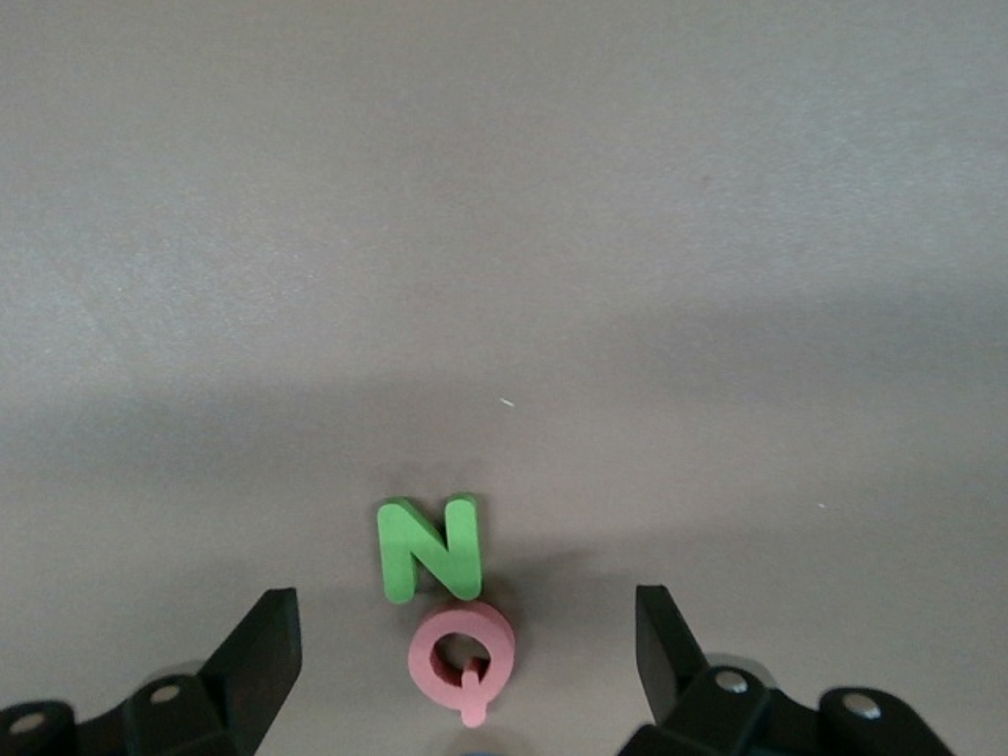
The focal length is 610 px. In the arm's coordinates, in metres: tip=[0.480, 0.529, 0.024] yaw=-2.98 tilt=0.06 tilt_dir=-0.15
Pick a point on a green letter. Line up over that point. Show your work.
Green letter: pixel (407, 539)
Going straight down, the gripper lands at: (475, 568)
Offset right in the picture ≈ -0.021 m
Offset up in the picture ≈ 0.009 m
Picture right, in the arm's axes = (cos(yaw), sin(yaw)) = (cos(-2.98), sin(-2.98)) = (-0.987, -0.161)
Picture up, in the arm's axes = (-sin(yaw), cos(yaw)) = (0.161, -0.987)
Move = offset right × picture right + offset up × picture up = -0.021 × (-0.987, -0.161) + 0.009 × (0.161, -0.987) = (0.022, -0.006) m
Target = tip + move = (0.480, 0.529) + (0.022, -0.006) = (0.502, 0.523) m
Distance to move = √(0.022² + (-0.006)²) = 0.023 m
Already lined up (within 0.02 m)? 0.023 ≥ 0.02, so no
